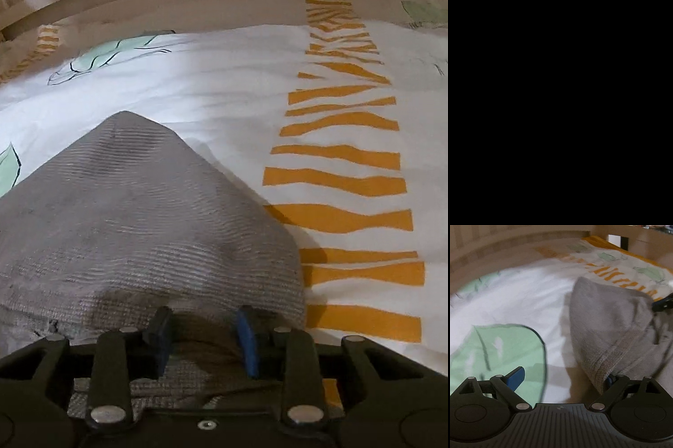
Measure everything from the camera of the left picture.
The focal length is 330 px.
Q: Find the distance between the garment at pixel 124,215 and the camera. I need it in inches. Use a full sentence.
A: The camera is separated from the garment at pixel 124,215 by 7.5in.
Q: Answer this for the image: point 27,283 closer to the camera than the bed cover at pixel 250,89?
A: Yes
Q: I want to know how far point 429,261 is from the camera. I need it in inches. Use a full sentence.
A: Point 429,261 lies at roughly 5.9in from the camera.
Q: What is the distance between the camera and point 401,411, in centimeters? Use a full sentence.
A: Point 401,411 appears at a camera distance of 5.2cm.
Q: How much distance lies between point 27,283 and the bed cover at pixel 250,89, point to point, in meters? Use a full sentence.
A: The actual distance between point 27,283 and the bed cover at pixel 250,89 is close to 0.274m.
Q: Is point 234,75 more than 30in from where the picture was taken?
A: No
